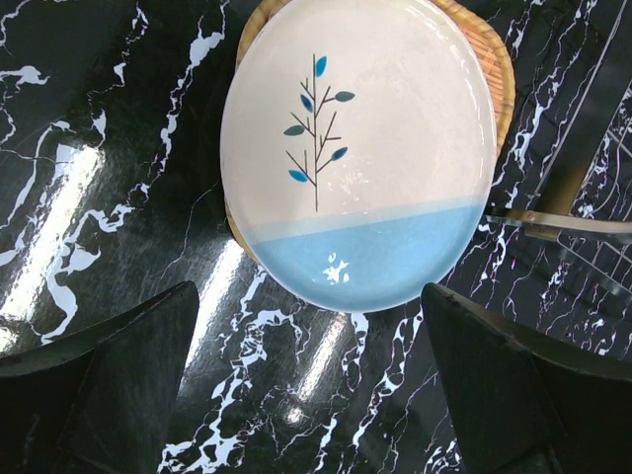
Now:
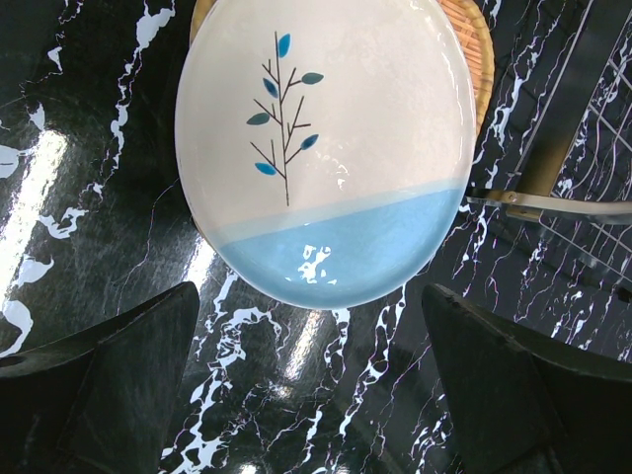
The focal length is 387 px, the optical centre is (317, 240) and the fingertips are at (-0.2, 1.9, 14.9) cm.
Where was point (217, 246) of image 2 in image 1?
[250, 244]
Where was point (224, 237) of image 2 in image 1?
[257, 236]
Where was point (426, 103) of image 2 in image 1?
[449, 124]
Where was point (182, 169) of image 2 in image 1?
[224, 170]
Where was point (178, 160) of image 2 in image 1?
[221, 162]
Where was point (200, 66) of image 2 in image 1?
[247, 81]
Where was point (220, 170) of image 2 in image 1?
[257, 174]
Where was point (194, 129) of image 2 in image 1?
[237, 136]
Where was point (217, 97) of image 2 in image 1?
[259, 109]
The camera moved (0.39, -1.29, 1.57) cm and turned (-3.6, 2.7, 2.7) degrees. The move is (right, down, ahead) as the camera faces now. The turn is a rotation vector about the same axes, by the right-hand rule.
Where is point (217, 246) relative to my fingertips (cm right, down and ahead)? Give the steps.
Match in image 1: (250, 244)
Lens distortion: small
Without the rotation = (250, 244) rotated by (3.6, -2.7, -2.7) degrees = (231, 223)
Shift in y = 223 - 246 = -23 px
Pixels from centre = 223 - 240 = -17 px
Depth = (focal length · move down - pixels from centre · move ahead) / shift = (387 · (-1.29) - (-17) · 1.57) / (-23) = (-499.23 - (-26.69)) / (-23) = -472.54 / (-23) = 20.5 cm
Right of the camera = (x - centre x) · depth / focal length = (217 - 317) · 20.5 / 387 = -5.3 cm
Down from the camera = (y - centre y) · depth / focal length = (246 - 240) · 20.5 / 387 = 0.3 cm
Offset = (right, down, depth) - fingertips = (-5.3, 0.3, 20.5) - (-0.2, 1.9, 14.9) = (-5.1, -1.6, 5.6) cm
Would closing now pinch that exact spot? no
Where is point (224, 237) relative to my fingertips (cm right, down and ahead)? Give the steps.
Match in image 1: (257, 236)
Lens distortion: small
Without the rotation = (257, 236) rotated by (3.6, -2.7, -2.7) degrees = (237, 215)
Shift in y = 215 - 237 = -22 px
Pixels from centre = 215 - 240 = -25 px
Depth = (focal length · move down - pixels from centre · move ahead) / shift = (387 · (-1.29) - (-25) · 1.57) / (-22) = (-499.23 - (-39.25)) / (-22) = -459.98 / (-22) = 20.9 cm
Right of the camera = (x - centre x) · depth / focal length = (224 - 317) · 20.9 / 387 = -5.0 cm
Down from the camera = (y - centre y) · depth / focal length = (237 - 240) · 20.9 / 387 = -0.2 cm
Offset = (right, down, depth) - fingertips = (-5.0, -0.2, 20.9) - (-0.2, 1.9, 14.9) = (-4.8, -2.1, 6.0) cm
Would closing now pinch that exact spot? no
